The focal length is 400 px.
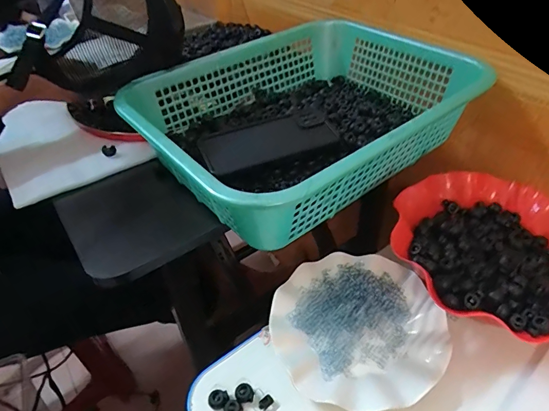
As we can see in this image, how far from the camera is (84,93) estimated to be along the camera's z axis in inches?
22.37

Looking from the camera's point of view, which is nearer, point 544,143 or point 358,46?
point 544,143

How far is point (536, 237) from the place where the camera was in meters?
0.485

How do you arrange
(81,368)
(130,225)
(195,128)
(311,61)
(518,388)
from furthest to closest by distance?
(81,368), (311,61), (195,128), (130,225), (518,388)

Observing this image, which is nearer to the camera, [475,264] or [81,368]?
[475,264]

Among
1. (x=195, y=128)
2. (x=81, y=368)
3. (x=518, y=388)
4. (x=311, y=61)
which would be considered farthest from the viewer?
(x=81, y=368)

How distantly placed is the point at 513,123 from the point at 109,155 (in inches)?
20.62

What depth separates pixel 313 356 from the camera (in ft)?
1.357

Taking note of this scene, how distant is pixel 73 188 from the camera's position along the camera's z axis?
1.653 ft

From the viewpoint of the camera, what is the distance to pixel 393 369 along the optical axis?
40.4 centimetres

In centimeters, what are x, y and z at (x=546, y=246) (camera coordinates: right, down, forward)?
(32.4, 4.9, 47.6)

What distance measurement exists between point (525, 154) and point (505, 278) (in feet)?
0.656

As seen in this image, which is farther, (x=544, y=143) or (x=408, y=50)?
(x=408, y=50)

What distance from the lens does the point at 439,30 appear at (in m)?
0.532

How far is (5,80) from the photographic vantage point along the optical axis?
0.422 meters

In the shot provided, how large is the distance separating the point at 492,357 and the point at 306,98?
1.333 feet

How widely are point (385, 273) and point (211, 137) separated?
26.9 cm

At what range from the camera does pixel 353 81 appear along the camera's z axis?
0.632m

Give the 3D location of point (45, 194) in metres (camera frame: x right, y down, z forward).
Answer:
(-0.282, -0.013, 0.492)

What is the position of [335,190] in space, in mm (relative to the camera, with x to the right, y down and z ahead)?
(60, -15, 389)

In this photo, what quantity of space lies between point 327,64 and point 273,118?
17.7cm

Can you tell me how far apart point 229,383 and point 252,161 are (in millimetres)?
240

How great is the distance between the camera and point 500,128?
0.526 metres
